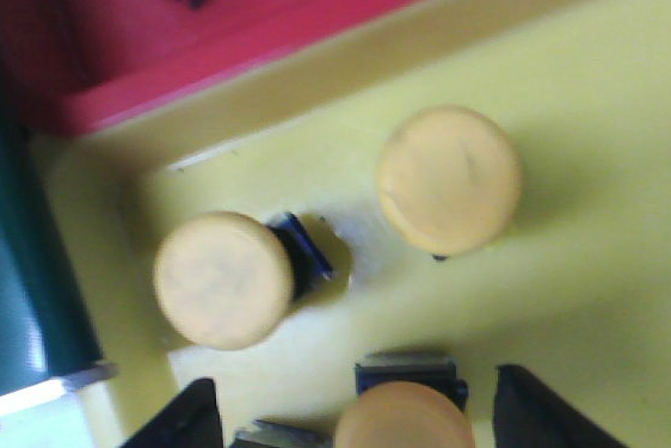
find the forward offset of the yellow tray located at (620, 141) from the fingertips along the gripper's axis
12.5 centimeters
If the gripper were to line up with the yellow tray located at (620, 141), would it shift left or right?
right
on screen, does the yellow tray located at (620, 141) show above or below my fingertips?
above
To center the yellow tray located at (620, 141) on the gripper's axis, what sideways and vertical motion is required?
9.6 centimeters to the right; 3.4 centimeters up
